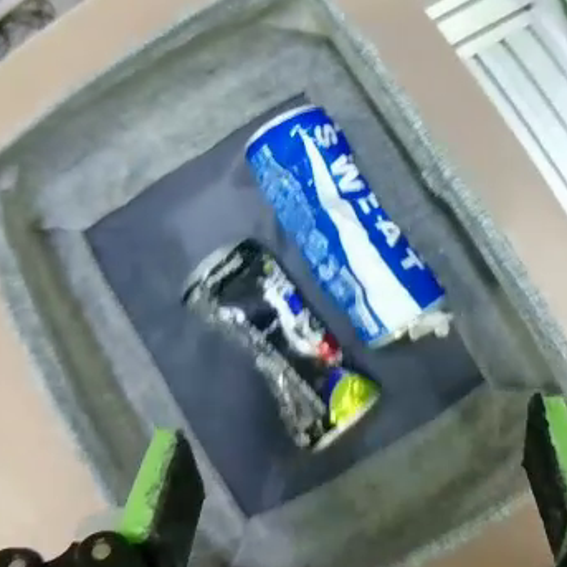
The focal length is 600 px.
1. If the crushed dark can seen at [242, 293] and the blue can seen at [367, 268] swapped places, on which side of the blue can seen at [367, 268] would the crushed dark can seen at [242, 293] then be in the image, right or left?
right
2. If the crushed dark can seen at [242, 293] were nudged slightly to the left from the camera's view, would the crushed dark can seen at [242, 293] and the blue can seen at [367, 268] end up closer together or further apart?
further apart
